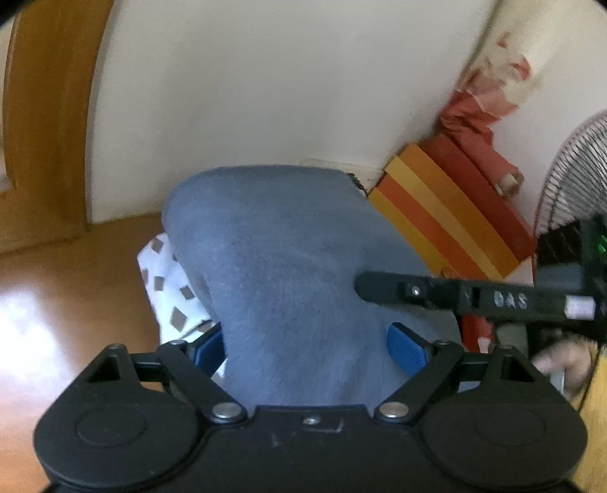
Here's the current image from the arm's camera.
Question: what depth is the spot at <100, 95> at
Answer: around 180 mm

Question: I need to know: is the spot at <527, 201> nearer the camera than the spot at <384, 25> is? (yes/no)
Answer: no

Question: Quick one: depth of the spot at <364, 58>?
Answer: around 327 mm

Question: Estimate the distance that separates the spot at <129, 369> and the spot at <527, 201>.
Answer: around 644 mm

Question: Estimate depth: the spot at <404, 156>.
Answer: around 515 mm

Question: What's the distance from my viewpoint to the spot at <129, 369>?
Answer: around 67 mm

Question: I want to know how far the spot at <465, 182> is from the camera.
Answer: around 470 mm

Question: How much distance lies between the spot at <364, 58> and the spot at <384, 25>, point to point?
Answer: around 63 mm

